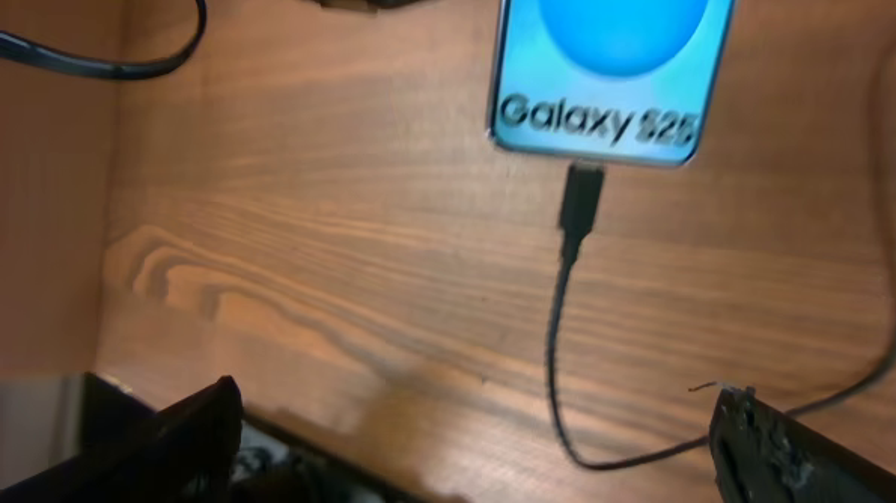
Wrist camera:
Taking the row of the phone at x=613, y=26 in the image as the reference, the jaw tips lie below it.
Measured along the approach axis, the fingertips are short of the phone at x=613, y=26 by 8 centimeters.
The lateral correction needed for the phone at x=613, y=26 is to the right.
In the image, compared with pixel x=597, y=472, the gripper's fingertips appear higher.
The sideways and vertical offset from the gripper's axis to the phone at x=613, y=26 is 4 centimeters to the right and 7 centimeters up.
